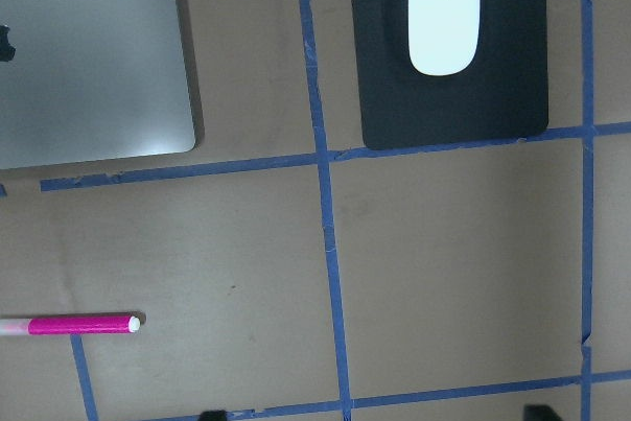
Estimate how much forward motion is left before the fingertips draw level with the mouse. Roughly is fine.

Roughly 10in ahead of the tips.

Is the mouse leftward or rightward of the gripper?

Right for the mouse.

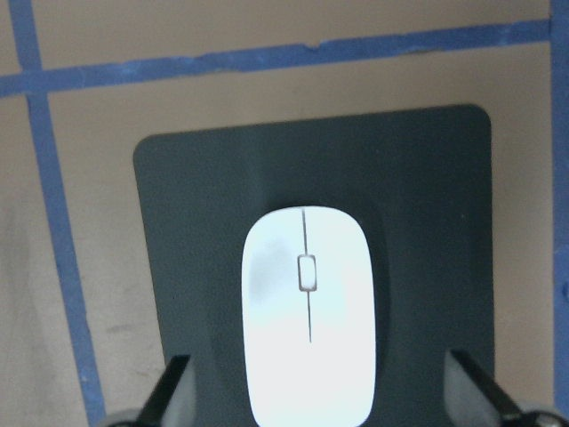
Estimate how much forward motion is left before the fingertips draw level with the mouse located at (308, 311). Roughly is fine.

Roughly 1in ahead of the tips.

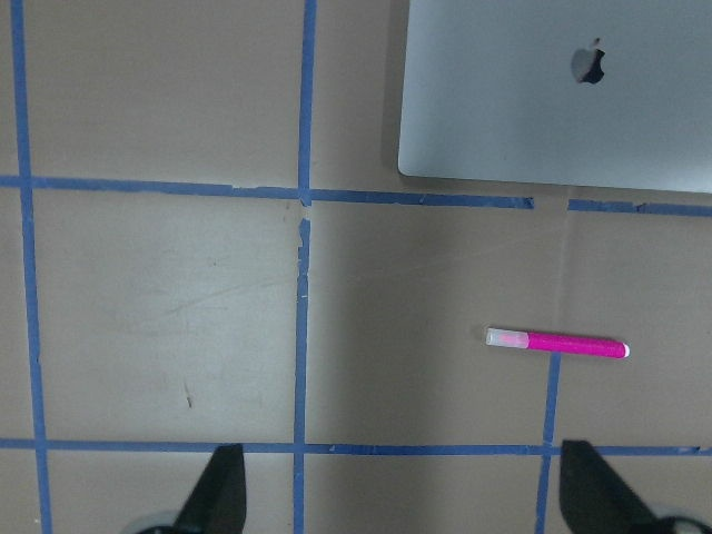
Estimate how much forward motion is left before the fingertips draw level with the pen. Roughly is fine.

Roughly 12in ahead of the tips.

